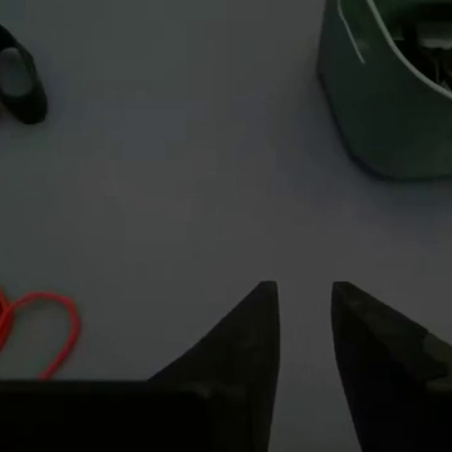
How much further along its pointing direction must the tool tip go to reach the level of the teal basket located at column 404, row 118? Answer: 9.6 cm
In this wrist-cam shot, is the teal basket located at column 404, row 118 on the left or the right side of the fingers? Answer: right
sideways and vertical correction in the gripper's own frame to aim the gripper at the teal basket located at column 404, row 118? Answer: 5.1 cm to the right and 3.7 cm up
